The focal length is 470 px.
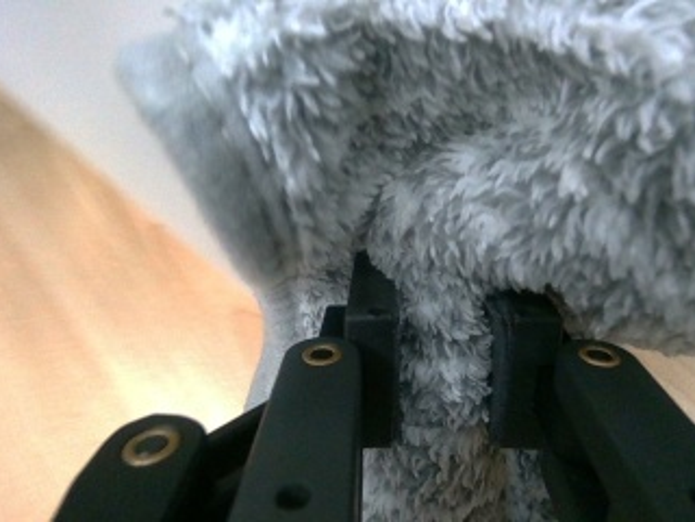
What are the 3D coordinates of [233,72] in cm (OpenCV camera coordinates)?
(-1.8, -3.0, 7.5)

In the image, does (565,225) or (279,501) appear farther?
(565,225)

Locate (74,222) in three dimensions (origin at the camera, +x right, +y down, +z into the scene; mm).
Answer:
(-117, -16, 213)

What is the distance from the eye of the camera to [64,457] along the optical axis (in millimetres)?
162

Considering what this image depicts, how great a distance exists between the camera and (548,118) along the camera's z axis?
0.239ft

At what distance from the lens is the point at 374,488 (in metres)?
0.090

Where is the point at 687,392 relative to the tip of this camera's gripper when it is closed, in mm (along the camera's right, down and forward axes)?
(80, 30, 17)

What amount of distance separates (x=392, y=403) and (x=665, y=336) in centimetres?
4.7

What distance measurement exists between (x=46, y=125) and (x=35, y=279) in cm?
9.1

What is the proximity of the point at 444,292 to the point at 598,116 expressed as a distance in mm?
38

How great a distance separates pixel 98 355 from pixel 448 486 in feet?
0.468

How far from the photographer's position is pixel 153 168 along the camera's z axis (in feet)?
0.713

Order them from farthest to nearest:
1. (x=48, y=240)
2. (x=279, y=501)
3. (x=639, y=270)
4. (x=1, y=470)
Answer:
(x=48, y=240) → (x=1, y=470) → (x=639, y=270) → (x=279, y=501)

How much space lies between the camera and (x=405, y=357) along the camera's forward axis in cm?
8.8

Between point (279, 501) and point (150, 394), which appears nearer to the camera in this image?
point (279, 501)

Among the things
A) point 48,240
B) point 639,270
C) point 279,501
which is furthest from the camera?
point 48,240

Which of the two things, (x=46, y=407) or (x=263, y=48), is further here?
(x=46, y=407)

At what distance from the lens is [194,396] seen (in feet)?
0.535

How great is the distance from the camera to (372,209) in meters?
0.088

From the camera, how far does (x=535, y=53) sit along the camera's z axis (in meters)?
0.069

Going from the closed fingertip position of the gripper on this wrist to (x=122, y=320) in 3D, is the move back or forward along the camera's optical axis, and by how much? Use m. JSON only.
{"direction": "forward", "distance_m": 0.073}

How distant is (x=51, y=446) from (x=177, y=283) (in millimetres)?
67

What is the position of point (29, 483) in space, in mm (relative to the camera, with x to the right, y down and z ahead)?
(-102, 72, 160)

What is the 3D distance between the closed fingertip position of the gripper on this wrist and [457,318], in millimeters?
27

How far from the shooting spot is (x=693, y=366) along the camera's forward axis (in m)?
0.131

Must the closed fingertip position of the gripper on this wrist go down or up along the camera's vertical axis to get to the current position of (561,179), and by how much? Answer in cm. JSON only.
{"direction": "up", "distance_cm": 2.1}
